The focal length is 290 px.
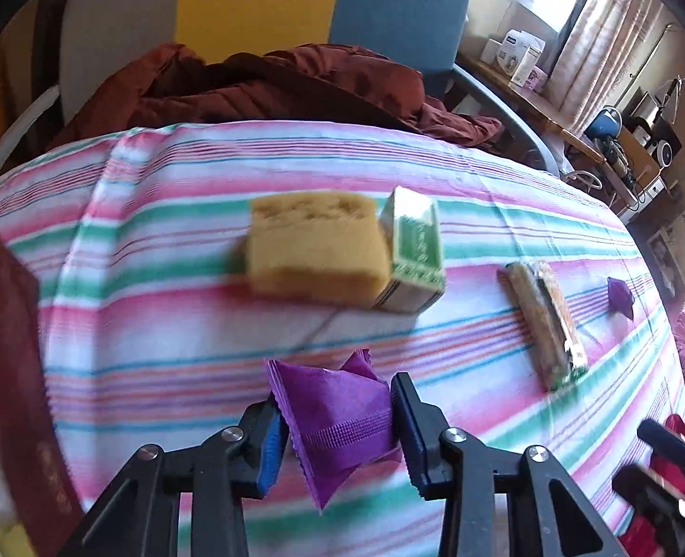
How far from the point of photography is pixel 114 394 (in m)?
0.10

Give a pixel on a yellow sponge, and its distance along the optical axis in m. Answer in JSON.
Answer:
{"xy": [313, 251], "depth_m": 0.129}

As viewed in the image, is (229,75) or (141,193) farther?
(229,75)

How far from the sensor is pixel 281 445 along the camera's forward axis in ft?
0.28

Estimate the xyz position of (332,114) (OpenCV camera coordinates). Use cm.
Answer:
(-1.1, -19.3, 30.1)

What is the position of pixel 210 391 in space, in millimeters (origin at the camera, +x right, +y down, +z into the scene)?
(-61, 50, 115)

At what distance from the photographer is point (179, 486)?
0.183 ft

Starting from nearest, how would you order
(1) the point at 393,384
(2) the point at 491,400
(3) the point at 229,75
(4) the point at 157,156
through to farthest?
(1) the point at 393,384 → (2) the point at 491,400 → (4) the point at 157,156 → (3) the point at 229,75

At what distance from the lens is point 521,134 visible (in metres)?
0.49

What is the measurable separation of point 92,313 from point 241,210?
0.11 meters

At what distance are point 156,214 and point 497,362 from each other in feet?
0.79

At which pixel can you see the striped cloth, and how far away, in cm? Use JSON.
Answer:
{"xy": [160, 350], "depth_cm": 11.8}

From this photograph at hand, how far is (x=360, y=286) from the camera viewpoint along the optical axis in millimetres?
131

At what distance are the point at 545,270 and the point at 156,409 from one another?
27.8 cm

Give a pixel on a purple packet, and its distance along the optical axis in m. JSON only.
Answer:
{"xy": [337, 411], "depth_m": 0.091}

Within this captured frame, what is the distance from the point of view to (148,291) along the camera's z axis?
132mm

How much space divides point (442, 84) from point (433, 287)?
0.83 meters

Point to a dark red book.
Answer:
(24, 397)

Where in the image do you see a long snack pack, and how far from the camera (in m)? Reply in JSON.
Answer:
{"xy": [544, 322], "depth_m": 0.170}

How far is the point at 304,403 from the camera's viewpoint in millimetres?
90

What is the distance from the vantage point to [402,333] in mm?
156

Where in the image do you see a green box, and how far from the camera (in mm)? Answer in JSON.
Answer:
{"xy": [413, 251], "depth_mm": 147}

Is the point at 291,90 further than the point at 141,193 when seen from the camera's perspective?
Yes
